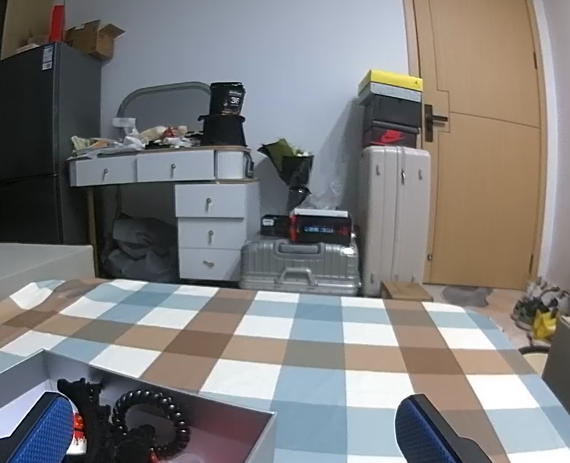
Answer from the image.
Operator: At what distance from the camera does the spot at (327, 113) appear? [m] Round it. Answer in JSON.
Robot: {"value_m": 2.07}
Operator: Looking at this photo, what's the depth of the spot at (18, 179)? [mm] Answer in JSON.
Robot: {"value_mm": 1804}
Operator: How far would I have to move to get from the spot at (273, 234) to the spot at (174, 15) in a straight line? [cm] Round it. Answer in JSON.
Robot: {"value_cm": 155}
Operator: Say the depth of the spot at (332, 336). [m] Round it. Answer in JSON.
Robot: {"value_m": 0.43}
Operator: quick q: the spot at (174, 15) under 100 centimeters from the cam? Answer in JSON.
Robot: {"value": false}
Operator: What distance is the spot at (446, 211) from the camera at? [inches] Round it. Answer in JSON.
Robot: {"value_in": 83}
